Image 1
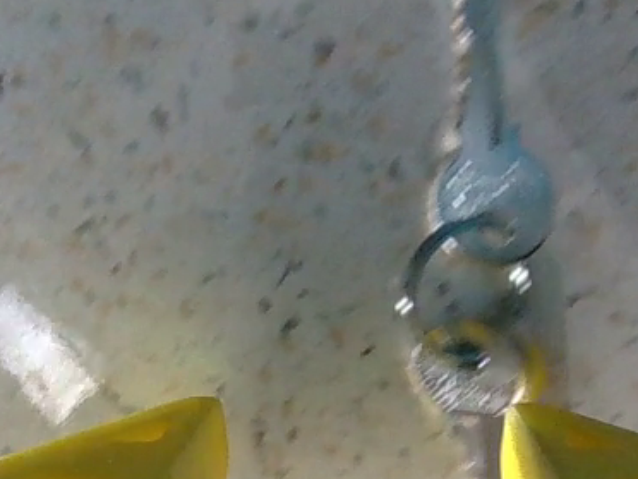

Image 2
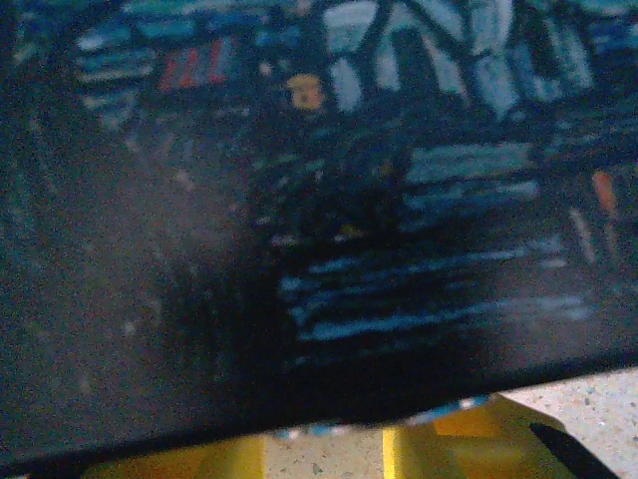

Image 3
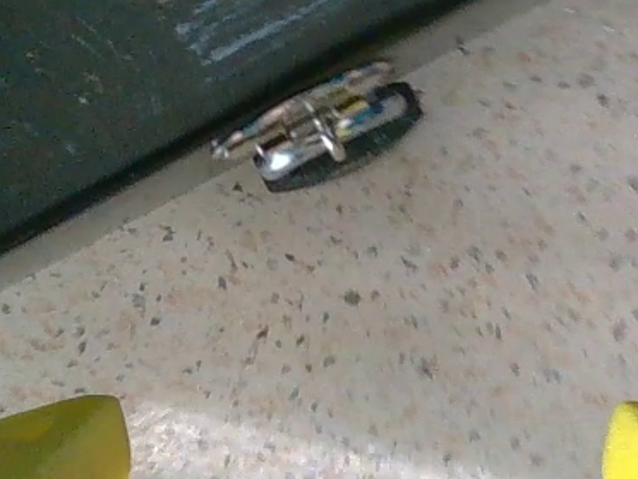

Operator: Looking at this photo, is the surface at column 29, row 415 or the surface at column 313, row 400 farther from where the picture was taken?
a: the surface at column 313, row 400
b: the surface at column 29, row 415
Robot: a: the surface at column 313, row 400
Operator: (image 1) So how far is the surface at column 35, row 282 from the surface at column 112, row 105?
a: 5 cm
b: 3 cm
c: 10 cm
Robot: b: 3 cm
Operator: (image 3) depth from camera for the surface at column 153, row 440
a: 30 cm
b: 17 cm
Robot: b: 17 cm
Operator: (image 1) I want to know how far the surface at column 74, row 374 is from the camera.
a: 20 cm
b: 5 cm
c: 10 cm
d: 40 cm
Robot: c: 10 cm
